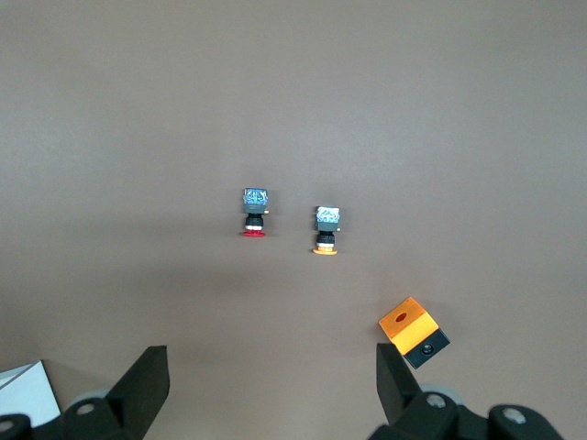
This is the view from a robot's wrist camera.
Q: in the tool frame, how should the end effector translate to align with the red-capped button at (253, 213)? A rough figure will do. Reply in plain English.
Before approaching the red-capped button at (253, 213), the arm must first move 5 centimeters to the left and 3 centimeters up.

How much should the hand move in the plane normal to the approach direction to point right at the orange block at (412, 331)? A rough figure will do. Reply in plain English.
In the gripper's own frame, pointing the fingers straight at the orange block at (412, 331) calls for a shift of 19 centimeters to the right and 15 centimeters down.

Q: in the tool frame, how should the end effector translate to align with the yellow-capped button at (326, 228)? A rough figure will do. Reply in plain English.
Before approaching the yellow-capped button at (326, 228), the arm must first move 6 centimeters to the right and 0 centimeters up.

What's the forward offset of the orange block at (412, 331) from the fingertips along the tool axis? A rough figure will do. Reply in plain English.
The along-axis distance from the fingertips to the orange block at (412, 331) works out to 36 centimeters.

